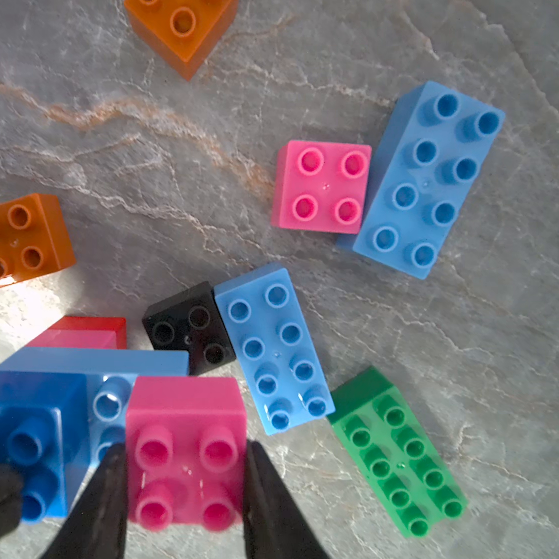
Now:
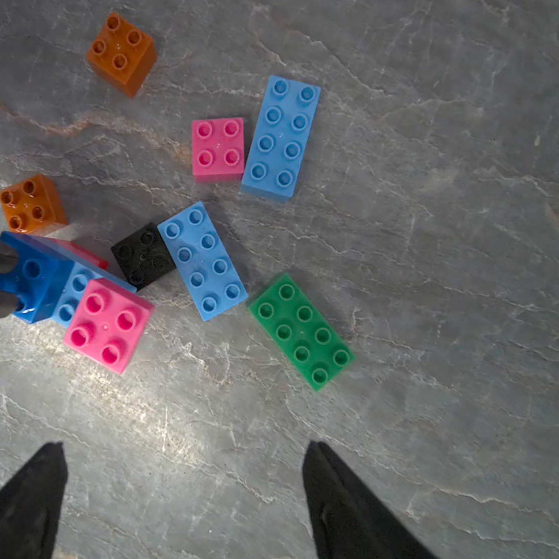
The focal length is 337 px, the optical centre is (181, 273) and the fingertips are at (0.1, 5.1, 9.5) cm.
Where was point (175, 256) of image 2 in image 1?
[238, 346]
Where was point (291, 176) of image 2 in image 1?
[434, 252]
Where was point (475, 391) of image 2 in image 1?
out of view
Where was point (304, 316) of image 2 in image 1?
[414, 452]
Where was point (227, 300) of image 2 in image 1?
[306, 415]
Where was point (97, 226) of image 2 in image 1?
[118, 271]
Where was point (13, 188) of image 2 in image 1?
out of view
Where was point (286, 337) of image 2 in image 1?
[384, 474]
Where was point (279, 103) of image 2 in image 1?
[438, 132]
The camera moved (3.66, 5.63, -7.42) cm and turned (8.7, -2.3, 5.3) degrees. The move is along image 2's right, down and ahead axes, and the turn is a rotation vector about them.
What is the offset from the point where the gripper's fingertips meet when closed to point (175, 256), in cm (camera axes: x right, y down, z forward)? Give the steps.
In image 1: (238, 346)
Lens distortion: small
With the camera's turn undone = (238, 346) rotated by (-8.7, 2.3, -5.3) degrees = (264, 396)
Disparity in y = 396 − 256 = 140 px
Pixels from centre = 396 − 273 = 123 px
Depth = (focal length × move down − pixels from centre × move ahead) ÷ disparity = (337 × 5.63 − 123 × (-7.42)) ÷ 140 = (1897.31 − (-912.66)) ÷ 140 = 2809.97 ÷ 140 = 20.1 cm
Right of the camera = (x − centre x) × depth ÷ focal length = (175 − 181) × 20.1 ÷ 337 = -0.4 cm
Down from the camera = (y − centre y) × depth ÷ focal length = (256 − 273) × 20.1 ÷ 337 = -1.0 cm
From the fingertips = (right, down, depth) − fingertips = (-0.4, -1.0, 20.1) − (0.1, 5.1, 9.5) = (-0.5, -6.1, 10.6) cm
Between the fingers? no
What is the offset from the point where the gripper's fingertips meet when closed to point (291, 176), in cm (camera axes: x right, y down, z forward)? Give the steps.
In image 1: (434, 252)
Lens distortion: small
With the camera's turn undone = (434, 252) rotated by (-8.7, 2.3, -5.3) degrees = (454, 279)
Disparity in x = 454 − 291 = 163 px
Pixels from centre = 454 − 181 = 273 px
Depth = (focal length × move right − pixels from centre × move ahead) ÷ disparity = (337 × 3.66 − 273 × (-7.42)) ÷ 163 = (1233.42 − (-2025.66)) ÷ 163 = 3259.08 ÷ 163 = 20.0 cm
Right of the camera ≈ 6.5 cm
Down from the camera ≈ -5.4 cm
From the fingertips = (right, down, depth) − fingertips = (6.5, -5.4, 20.0) − (0.1, 5.1, 9.5) = (6.4, -10.5, 10.5) cm
Between the fingers? no
